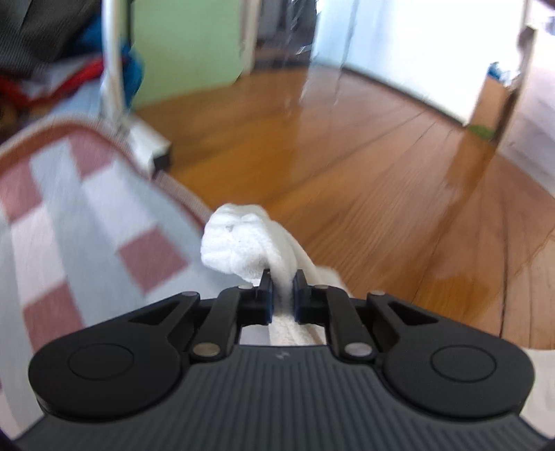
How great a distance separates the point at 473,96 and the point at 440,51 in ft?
0.817

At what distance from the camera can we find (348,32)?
110.0 cm

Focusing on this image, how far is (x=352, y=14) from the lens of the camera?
1.025 metres

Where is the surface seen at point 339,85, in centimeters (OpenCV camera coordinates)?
(19.8, -46.9, 78.4)

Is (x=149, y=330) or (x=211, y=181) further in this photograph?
(x=211, y=181)

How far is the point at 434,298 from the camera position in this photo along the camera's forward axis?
222 mm

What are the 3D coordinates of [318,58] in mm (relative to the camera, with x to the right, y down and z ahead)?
(212, -940, 1264)

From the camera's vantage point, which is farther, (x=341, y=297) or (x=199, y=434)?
(x=341, y=297)

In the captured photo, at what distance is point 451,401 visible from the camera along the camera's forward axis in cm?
3.6

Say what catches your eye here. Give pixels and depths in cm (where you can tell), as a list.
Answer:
- wooden floor [382,173]: 37.5 cm
- checked blanket [69,215]
- white garment [243,243]

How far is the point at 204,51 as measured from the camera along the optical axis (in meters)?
0.594

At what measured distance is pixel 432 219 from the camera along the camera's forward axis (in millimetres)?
311

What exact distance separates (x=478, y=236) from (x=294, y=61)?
3.627ft

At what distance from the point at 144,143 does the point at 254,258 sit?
0.284 m

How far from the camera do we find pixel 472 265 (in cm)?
26.0

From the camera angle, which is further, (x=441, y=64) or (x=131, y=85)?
(x=441, y=64)

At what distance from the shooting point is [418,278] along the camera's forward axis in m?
0.238

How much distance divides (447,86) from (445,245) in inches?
38.13
